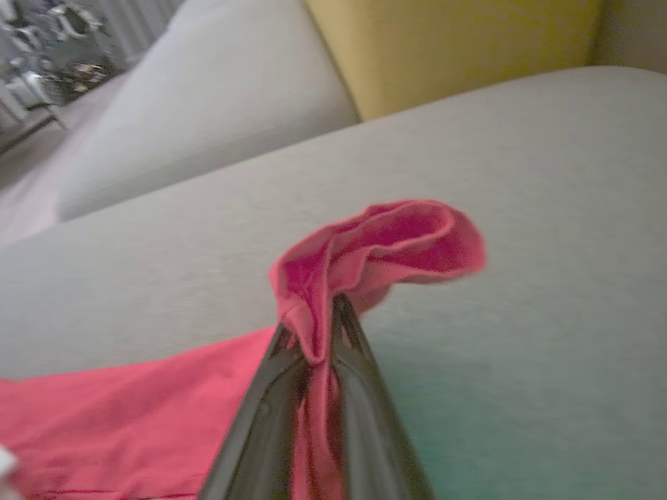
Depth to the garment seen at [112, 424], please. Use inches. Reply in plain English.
Estimated at 7.0in.
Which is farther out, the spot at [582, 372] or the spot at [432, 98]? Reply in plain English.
The spot at [432, 98] sits farther back.
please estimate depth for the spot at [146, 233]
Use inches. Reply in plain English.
That's 12.8in.
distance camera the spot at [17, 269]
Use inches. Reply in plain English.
Looks like 13.9in.
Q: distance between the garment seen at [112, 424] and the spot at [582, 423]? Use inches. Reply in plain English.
roughly 9.3in
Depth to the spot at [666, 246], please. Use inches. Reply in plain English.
That's 7.7in.
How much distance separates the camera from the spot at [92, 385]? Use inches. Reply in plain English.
Close to 7.8in.
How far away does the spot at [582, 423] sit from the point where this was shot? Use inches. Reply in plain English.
5.8in from the camera.
